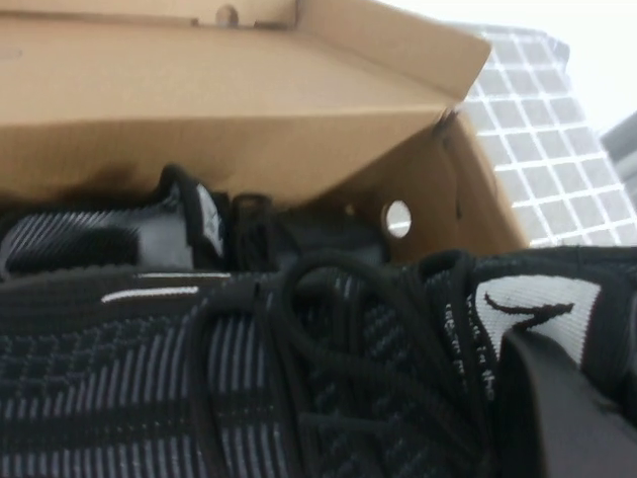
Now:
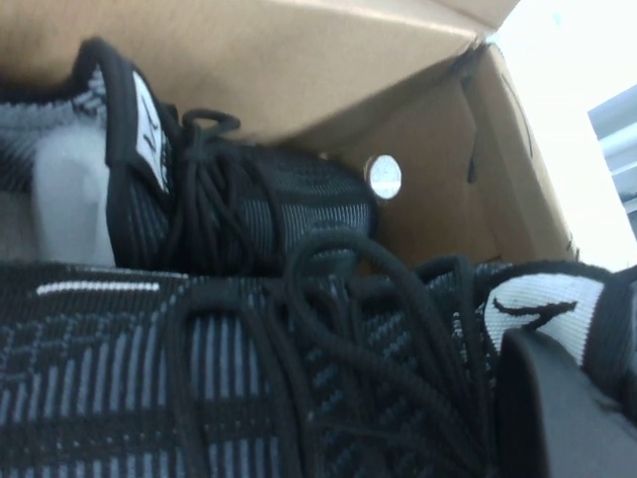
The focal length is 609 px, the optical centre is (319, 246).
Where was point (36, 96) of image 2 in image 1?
[138, 203]
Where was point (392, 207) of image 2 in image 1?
[404, 243]
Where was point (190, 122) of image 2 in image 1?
[236, 205]
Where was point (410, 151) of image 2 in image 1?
[414, 196]
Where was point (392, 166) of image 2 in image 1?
[404, 209]
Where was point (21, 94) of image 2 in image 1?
[127, 203]
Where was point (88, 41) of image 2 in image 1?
[167, 166]
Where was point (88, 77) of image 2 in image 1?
[169, 187]
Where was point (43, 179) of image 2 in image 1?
[144, 254]
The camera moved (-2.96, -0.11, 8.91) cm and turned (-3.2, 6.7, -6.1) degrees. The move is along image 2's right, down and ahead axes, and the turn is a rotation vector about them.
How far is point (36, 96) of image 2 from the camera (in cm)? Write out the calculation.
In image 1: (138, 203)
Lens distortion: small
Without the rotation = (138, 203) rotated by (3.2, -6.7, 6.1) degrees = (64, 142)
Disparity in y = 142 − 96 = 46 px
Pixels from centre = 142 − 246 = -104 px
Depth = (focal length × move down − pixels from centre × move ahead) / disparity = (609 × (-0.11) − (-104) × 8.91) / 46 = (-66.99 − (-926.64)) / 46 = 859.65 / 46 = 18.7 cm
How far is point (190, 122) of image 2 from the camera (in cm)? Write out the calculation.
In image 1: (236, 205)
Lens distortion: small
Without the rotation = (236, 205) rotated by (3.2, -6.7, 6.1) degrees = (168, 157)
Disparity in y = 157 − 122 = 35 px
Pixels from centre = 157 − 246 = -89 px
Depth = (focal length × move down − pixels from centre × move ahead) / disparity = (609 × (-0.11) − (-89) × 8.91) / 35 = (-66.99 − (-792.99)) / 35 = 726 / 35 = 20.7 cm
